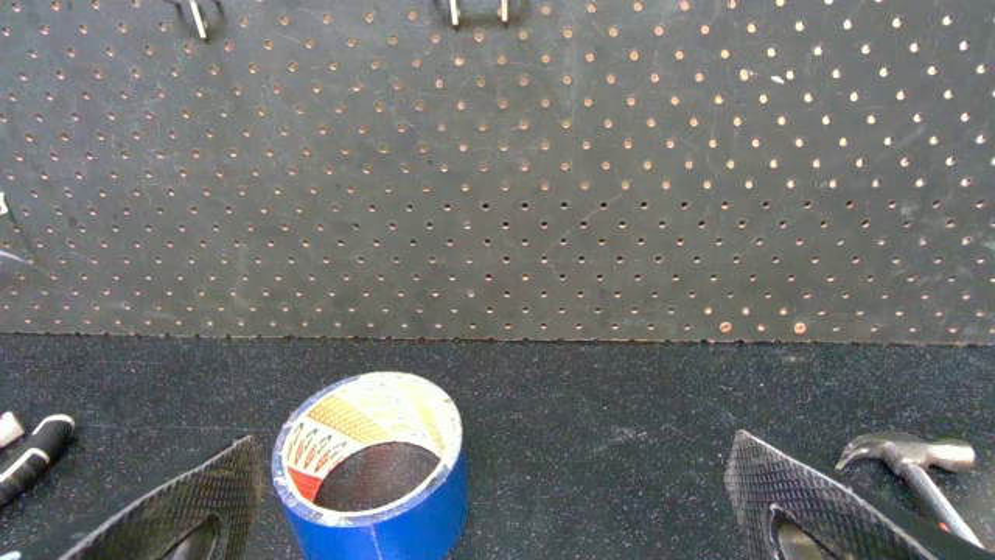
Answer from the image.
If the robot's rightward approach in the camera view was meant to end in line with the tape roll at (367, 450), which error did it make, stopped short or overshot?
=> overshot
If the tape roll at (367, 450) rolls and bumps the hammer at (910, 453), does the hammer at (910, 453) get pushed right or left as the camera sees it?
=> right
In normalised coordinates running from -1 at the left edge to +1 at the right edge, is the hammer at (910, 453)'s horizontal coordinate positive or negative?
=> positive
